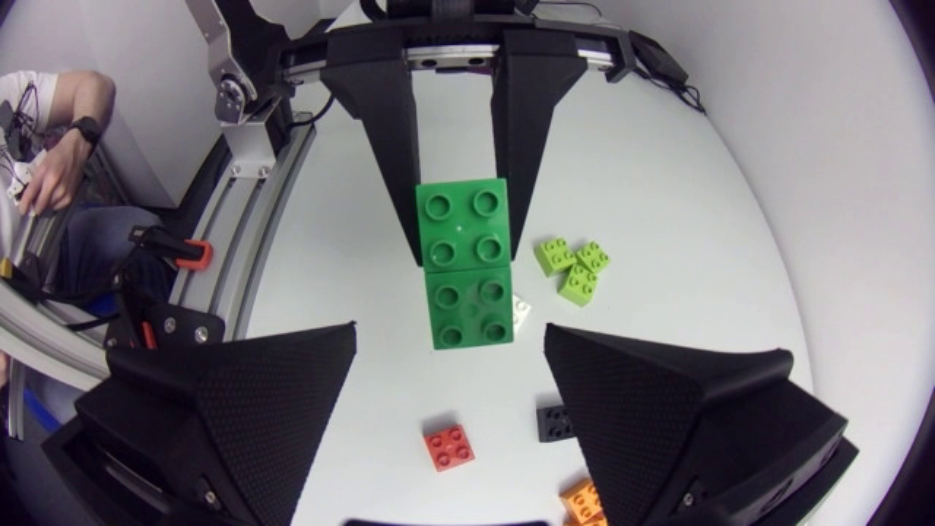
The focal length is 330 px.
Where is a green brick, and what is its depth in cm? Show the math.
Location: (462, 206)
Endpoints: (460, 181), (467, 270)
Span in pixels = sqrt((467 - 460)**2 + (270 - 181)**2) = 89 px
Physical span ~ 3.1 cm
Distance from the camera = focal length * physical span / span in pixels = 330 * 3.1 / 89 = 11.5 cm
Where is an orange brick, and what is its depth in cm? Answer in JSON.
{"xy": [579, 498], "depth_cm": 20.1}
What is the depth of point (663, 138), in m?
0.535
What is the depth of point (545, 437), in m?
0.236
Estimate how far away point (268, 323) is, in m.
0.268
